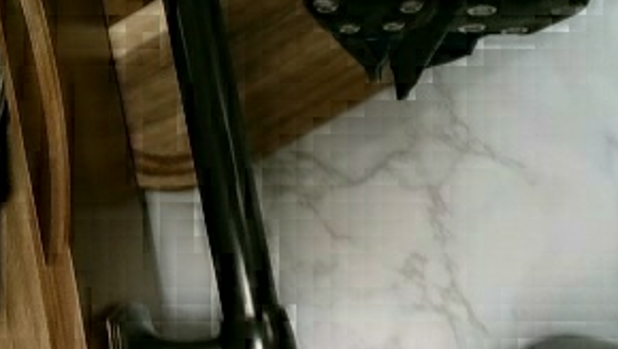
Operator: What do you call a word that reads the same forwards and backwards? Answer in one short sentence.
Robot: It is called a palindrome.
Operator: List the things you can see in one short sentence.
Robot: There is a black bar, a dark part with metal screws, some brown wooden pieces and a pale veined surface.
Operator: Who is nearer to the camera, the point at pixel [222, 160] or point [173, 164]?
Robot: The point at pixel [222, 160].
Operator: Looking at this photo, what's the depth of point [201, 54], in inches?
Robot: 9.7 inches.
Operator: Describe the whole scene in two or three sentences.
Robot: A pale, marble-look surface fills much of the view, with brown wooden pieces on the left and at the top. A shiny black bar runs down through the picture, and a dark part with metal screws juts in from the top. The image is a bit blurry and blocky.
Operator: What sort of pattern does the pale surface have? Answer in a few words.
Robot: Marble-like grey veins
